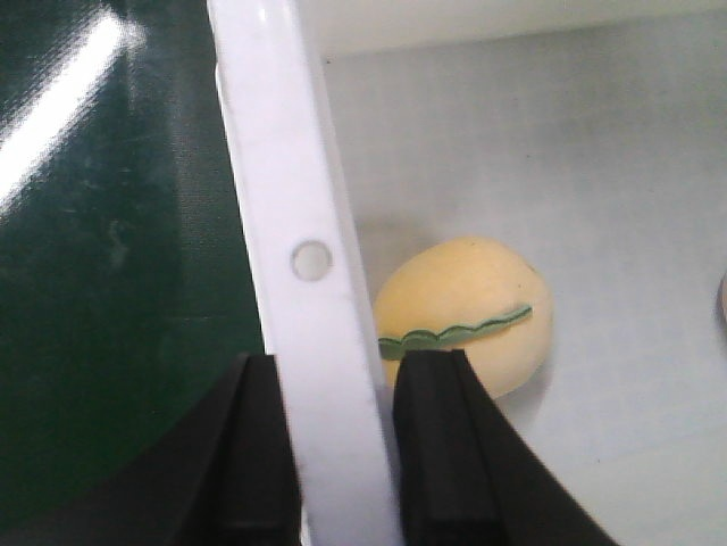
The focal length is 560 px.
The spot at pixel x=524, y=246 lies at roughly 32.6 cm from the camera.
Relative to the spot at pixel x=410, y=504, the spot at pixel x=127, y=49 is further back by 27.2 cm.
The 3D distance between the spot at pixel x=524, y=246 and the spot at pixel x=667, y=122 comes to 12.9 cm.
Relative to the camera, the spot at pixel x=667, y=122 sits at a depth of 35.3 cm.
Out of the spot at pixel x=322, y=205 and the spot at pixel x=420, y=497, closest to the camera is the spot at pixel x=420, y=497.
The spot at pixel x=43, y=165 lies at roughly 33.3 cm from the camera.
